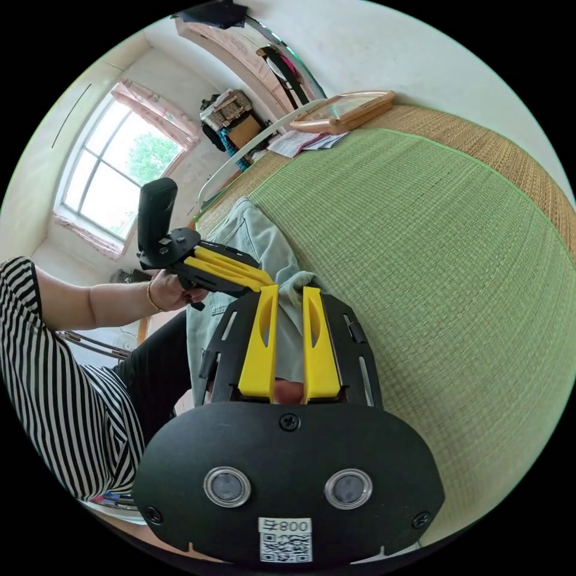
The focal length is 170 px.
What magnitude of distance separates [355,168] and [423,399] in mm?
527

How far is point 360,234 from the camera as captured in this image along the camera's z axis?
30.0 cm

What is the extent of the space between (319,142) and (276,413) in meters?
0.813

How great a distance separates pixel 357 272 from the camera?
0.278 meters

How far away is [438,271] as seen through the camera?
7.84 inches

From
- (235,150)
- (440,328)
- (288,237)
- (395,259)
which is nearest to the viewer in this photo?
(440,328)

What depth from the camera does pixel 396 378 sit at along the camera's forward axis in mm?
188

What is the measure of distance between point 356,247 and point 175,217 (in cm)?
418.5

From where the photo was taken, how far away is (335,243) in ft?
1.060

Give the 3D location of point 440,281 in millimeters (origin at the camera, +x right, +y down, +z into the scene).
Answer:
(223, -17, 194)

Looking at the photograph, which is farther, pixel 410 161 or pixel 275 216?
pixel 275 216

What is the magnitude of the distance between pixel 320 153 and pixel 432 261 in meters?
0.560

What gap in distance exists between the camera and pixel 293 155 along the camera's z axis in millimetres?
580

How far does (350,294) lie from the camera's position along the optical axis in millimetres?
272

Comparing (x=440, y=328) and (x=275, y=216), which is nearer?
(x=440, y=328)

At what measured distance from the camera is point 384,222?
0.908 ft

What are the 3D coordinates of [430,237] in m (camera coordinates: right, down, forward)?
(0.236, -0.094, 0.218)

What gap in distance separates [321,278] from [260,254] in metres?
0.167

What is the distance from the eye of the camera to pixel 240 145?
1924 millimetres

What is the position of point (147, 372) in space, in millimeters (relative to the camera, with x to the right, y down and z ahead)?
(-458, 254, 387)

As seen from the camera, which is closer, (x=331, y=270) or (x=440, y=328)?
(x=440, y=328)

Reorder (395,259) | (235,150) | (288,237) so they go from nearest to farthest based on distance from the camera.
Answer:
1. (395,259)
2. (288,237)
3. (235,150)

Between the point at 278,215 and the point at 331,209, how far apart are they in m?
0.171
